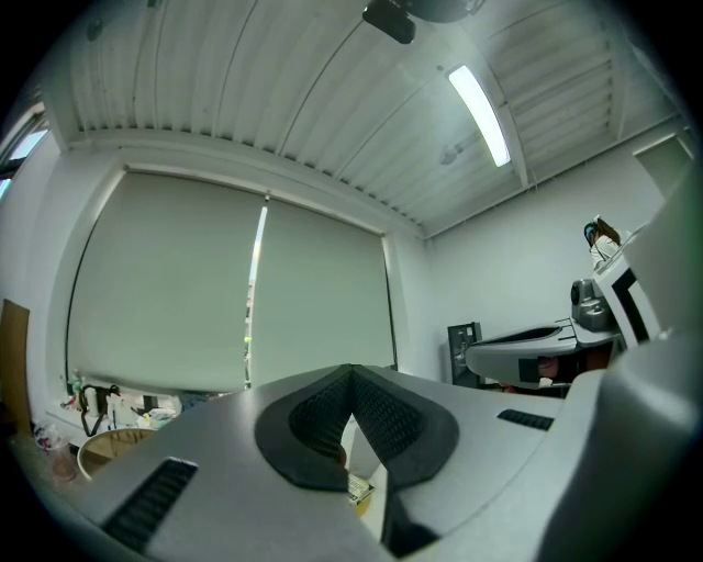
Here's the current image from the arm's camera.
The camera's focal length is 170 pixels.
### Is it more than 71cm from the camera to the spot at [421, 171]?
yes

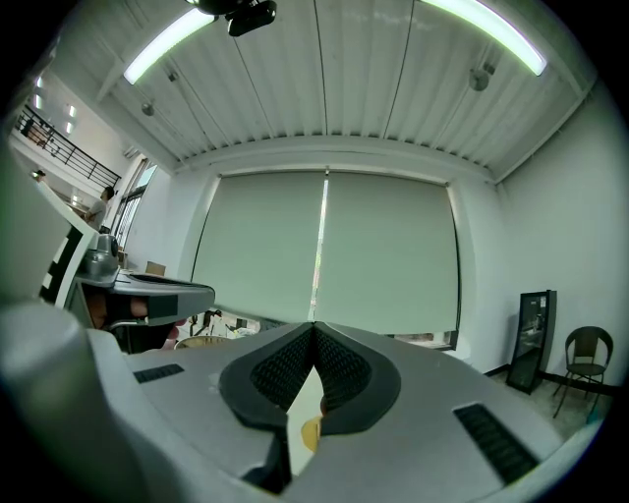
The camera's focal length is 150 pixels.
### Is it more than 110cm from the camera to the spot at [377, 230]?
yes

